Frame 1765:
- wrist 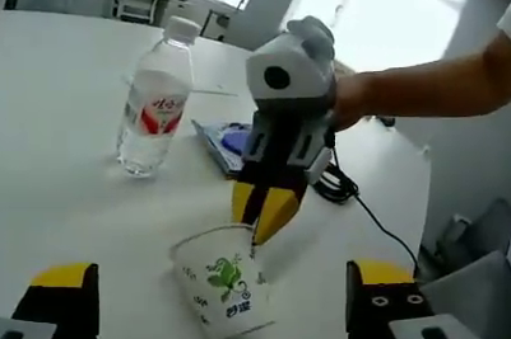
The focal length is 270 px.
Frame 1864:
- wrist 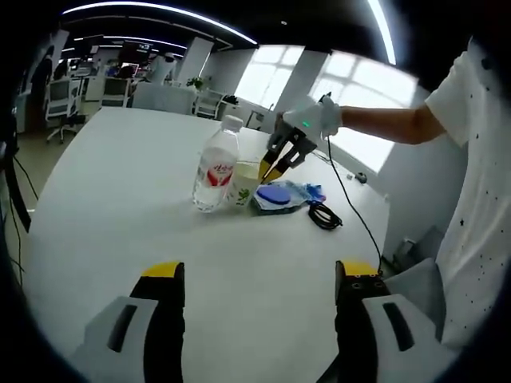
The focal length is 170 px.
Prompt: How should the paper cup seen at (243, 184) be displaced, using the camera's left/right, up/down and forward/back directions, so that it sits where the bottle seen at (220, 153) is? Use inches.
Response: 1.2 inches to the left, then 1.7 inches up, then 2.5 inches back

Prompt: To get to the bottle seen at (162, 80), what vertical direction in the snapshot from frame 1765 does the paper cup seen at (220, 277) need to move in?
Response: up

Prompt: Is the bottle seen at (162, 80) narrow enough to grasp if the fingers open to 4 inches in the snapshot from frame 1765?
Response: yes

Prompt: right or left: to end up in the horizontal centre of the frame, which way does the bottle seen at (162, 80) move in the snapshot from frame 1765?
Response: right

